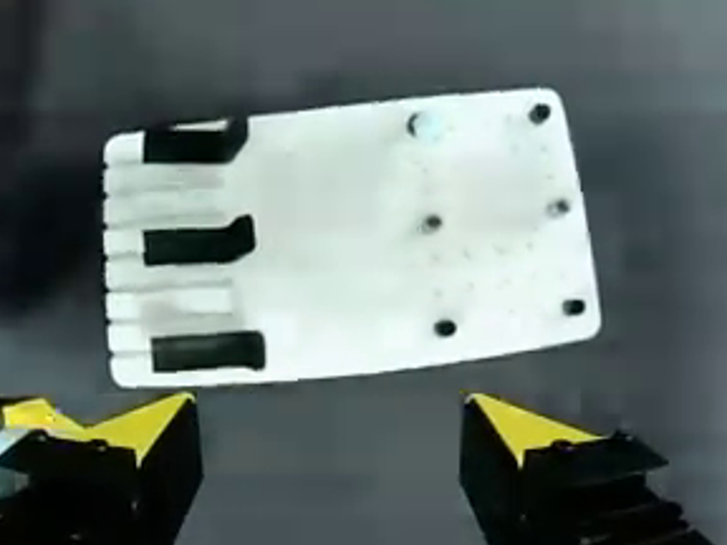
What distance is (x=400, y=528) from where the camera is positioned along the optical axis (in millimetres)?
301

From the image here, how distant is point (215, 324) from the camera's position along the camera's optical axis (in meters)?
0.30

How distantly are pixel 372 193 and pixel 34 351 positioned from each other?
9.72 inches

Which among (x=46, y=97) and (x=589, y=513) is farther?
(x=46, y=97)

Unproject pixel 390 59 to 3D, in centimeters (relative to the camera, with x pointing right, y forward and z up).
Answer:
(1.8, 32.9, 13.9)

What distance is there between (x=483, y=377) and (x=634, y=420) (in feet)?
0.36

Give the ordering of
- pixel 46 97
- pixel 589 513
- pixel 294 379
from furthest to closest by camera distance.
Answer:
pixel 46 97, pixel 294 379, pixel 589 513

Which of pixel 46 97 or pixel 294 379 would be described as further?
pixel 46 97

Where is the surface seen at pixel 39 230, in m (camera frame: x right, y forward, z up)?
(-0.219, 0.315, 0.023)

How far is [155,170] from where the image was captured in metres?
0.31

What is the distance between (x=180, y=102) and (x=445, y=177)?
0.586 feet

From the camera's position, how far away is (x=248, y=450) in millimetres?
304

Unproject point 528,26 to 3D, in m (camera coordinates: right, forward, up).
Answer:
(0.118, 0.334, 0.170)

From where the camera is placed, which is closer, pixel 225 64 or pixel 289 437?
pixel 289 437

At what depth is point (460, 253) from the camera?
0.31m

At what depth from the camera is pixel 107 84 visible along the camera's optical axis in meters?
0.33

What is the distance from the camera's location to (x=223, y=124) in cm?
31.6

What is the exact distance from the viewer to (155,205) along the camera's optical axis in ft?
1.02

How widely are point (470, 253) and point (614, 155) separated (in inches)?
4.93

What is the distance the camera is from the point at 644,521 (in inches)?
2.95

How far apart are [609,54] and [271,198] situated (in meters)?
0.26

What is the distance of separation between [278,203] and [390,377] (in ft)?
0.40

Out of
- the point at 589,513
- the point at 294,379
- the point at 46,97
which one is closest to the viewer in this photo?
the point at 589,513
